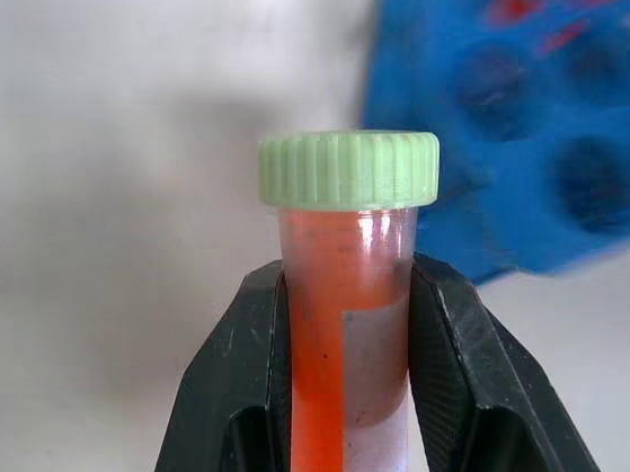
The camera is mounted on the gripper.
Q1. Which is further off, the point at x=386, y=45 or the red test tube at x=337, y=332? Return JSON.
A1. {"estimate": "point at x=386, y=45"}

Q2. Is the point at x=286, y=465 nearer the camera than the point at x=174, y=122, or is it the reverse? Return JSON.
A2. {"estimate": "point at x=286, y=465"}

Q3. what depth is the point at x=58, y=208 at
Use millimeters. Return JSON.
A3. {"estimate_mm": 134}

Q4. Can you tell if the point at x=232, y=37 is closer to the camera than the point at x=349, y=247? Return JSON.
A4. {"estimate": false}

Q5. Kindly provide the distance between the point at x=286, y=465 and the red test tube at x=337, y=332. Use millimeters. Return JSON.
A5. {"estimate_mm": 23}

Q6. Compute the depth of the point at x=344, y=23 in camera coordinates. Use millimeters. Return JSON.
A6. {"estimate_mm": 172}

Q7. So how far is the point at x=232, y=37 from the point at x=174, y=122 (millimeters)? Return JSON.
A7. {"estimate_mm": 40}

